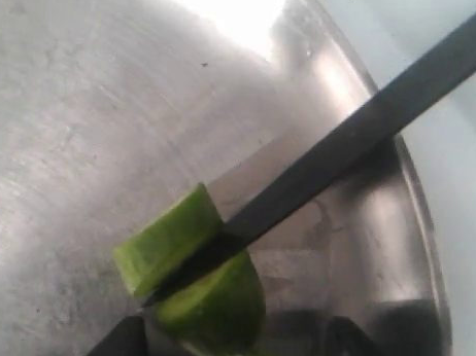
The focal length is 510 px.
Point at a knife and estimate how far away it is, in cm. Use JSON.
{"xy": [350, 146], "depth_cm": 14.3}
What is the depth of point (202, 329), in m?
0.118
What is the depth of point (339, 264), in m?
0.138
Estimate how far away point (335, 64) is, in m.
0.146
